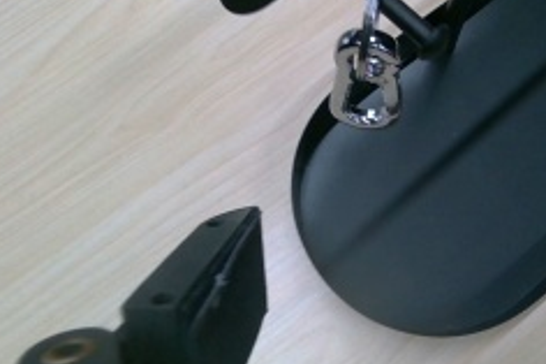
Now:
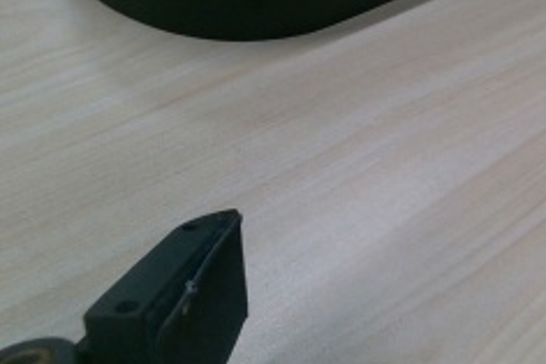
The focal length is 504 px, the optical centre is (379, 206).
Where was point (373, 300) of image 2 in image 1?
out of view
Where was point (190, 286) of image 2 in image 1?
on the gripper
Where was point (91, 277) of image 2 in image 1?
out of view
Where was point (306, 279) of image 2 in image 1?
out of view
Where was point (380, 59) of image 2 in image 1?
out of view
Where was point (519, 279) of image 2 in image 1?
out of view
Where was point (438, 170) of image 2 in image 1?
out of view
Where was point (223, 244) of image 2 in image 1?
on the gripper
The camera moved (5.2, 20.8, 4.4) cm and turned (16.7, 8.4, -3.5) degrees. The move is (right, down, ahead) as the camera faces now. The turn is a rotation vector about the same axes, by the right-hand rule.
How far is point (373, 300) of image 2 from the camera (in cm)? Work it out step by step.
Same point in image 1: out of view, so can't triangulate
Estimated depth ≈ 15.4 cm
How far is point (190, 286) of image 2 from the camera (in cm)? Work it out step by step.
Same point in image 1: it moves with the camera, so can't triangulate
Estimated depth ≈ 7.6 cm
